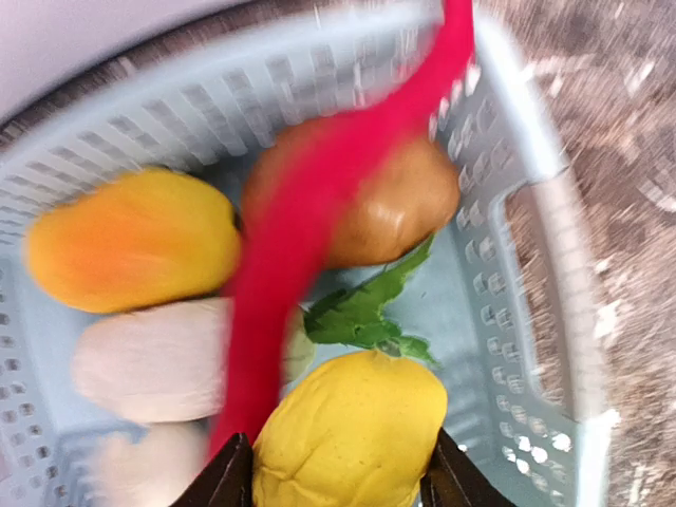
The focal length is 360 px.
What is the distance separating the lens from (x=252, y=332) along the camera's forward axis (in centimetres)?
12.3

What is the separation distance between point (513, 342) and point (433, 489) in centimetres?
7.9

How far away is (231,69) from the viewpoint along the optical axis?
4.04 inches

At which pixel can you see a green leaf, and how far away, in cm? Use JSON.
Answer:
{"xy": [364, 311], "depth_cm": 14.7}

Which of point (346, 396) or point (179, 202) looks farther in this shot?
point (179, 202)

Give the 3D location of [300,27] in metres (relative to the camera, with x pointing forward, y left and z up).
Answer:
(0.097, 0.009, 0.070)

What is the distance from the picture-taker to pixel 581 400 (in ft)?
0.299

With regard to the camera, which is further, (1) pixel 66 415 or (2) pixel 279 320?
(1) pixel 66 415

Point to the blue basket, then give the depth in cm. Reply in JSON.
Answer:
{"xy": [528, 158], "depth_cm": 9.6}

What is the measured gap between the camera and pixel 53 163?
11.7cm

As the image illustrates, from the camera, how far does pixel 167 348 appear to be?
0.433 ft

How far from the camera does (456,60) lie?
0.320ft

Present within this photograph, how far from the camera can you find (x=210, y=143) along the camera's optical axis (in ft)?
0.484

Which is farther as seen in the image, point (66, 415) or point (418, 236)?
point (66, 415)

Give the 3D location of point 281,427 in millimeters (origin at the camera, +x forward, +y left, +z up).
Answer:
(78, 11, -40)

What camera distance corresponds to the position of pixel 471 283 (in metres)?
0.165

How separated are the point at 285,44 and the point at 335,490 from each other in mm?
121

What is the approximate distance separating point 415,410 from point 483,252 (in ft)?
0.299

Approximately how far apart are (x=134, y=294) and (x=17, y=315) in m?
0.126
